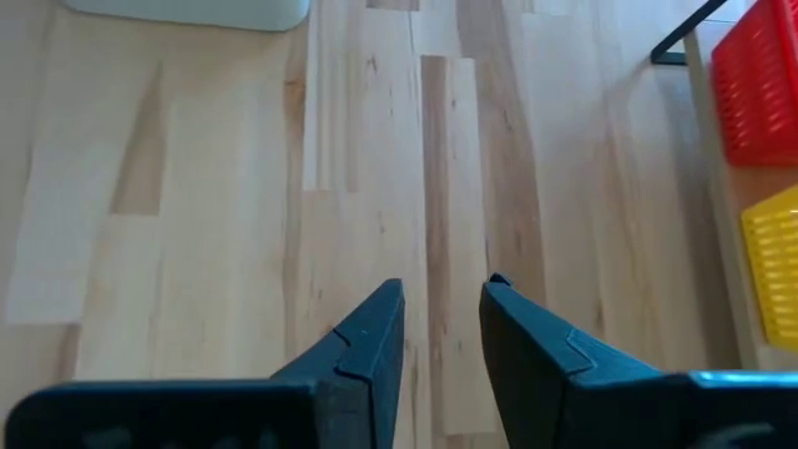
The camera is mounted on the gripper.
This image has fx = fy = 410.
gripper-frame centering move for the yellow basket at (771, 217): Right by 22.1 cm, down by 2.8 cm.
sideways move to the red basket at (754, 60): Right by 22.9 cm.
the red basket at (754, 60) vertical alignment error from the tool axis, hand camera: Up by 6.6 cm.
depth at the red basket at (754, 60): 27.7 cm.
